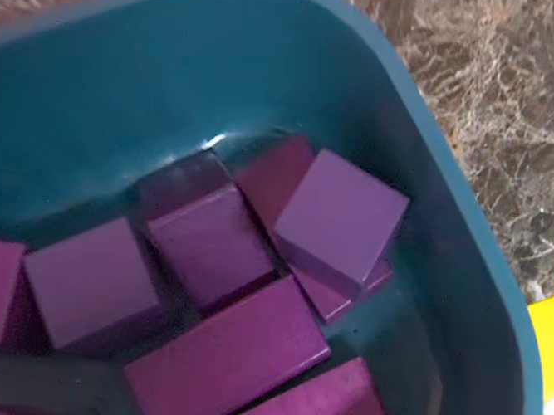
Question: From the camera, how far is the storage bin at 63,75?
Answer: approximately 7.2 inches

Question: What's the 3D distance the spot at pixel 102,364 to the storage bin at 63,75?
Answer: approximately 3.4 inches

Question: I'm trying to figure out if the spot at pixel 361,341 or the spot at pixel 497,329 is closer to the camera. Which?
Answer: the spot at pixel 497,329

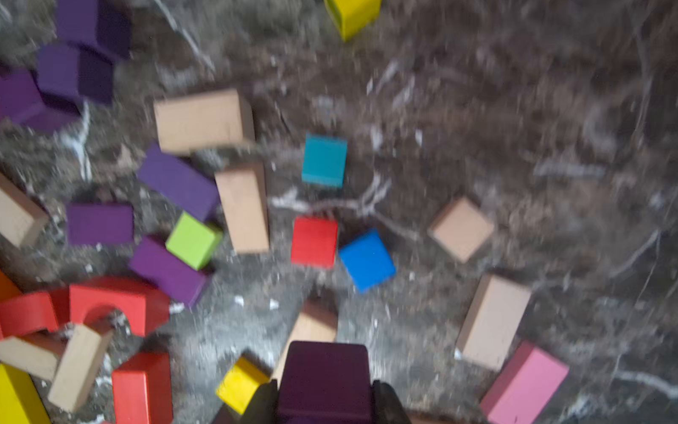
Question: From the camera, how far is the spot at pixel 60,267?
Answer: approximately 8.9 inches

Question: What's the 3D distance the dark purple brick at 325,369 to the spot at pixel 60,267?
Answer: approximately 10.8 inches

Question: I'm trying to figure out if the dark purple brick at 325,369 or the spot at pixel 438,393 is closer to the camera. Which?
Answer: the dark purple brick at 325,369

